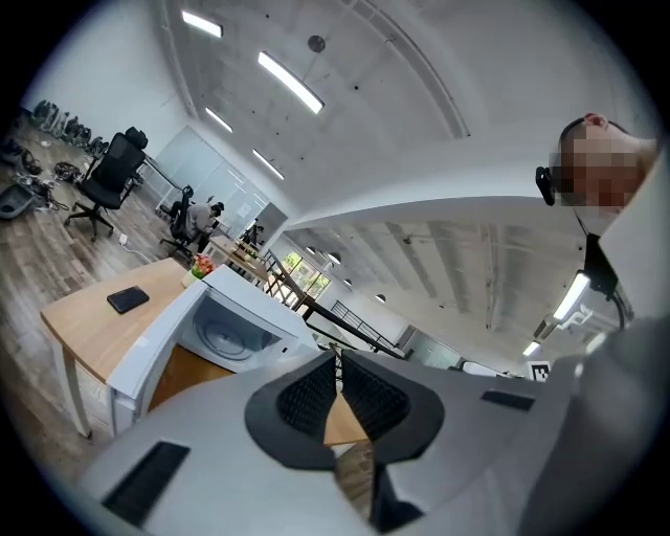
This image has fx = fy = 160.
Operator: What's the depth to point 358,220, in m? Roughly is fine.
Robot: 2.01 m.
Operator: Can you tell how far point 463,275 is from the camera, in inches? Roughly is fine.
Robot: 137 in.
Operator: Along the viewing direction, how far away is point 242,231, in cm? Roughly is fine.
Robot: 460 cm.
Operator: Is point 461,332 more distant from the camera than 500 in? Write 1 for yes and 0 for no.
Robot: 0
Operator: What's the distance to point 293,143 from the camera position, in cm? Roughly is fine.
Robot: 360 cm.
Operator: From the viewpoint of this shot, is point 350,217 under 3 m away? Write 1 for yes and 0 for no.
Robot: 1
